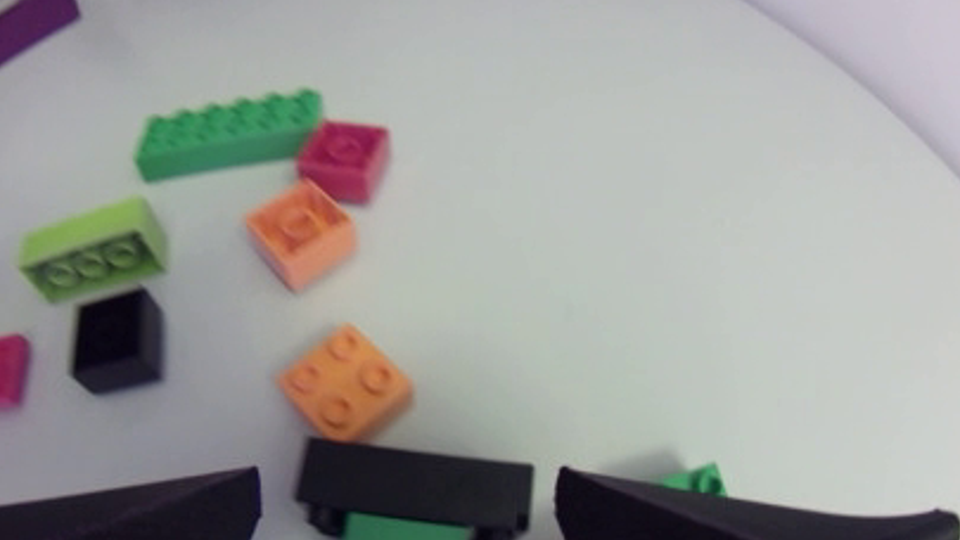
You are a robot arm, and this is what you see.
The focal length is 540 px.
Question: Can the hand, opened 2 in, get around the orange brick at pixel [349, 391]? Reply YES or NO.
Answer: YES

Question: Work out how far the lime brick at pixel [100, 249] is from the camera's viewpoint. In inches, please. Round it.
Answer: 8 in

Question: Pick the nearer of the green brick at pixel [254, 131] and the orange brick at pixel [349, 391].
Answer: the orange brick

